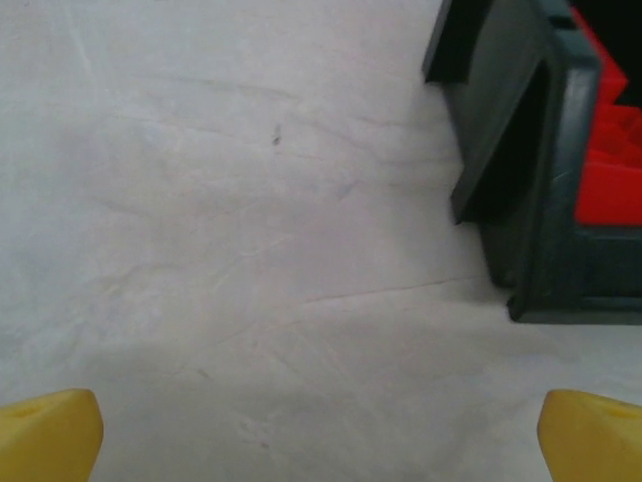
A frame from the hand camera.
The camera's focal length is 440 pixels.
What is the distance between the camera and pixel (636, 47)?
a: 9 inches
b: 5 inches
c: 15 inches
d: 3 inches
Answer: a
In this picture, how far from the camera is pixel (576, 311)?
a: 5 inches
b: 3 inches
c: 2 inches
Answer: a
Can you tell how much farther the camera is from pixel (336, 158) than from pixel (122, 331)? In inches, please. Roughly is fine.
Answer: 2 inches
From the camera's point of view, is pixel (381, 146) or pixel (512, 389) farther away?
a: pixel (512, 389)
b: pixel (381, 146)
Answer: b
Between pixel (512, 389) and pixel (95, 105), how far is it?
a: 4 inches
b: 2 inches
c: 1 inch
d: 8 inches
Answer: d
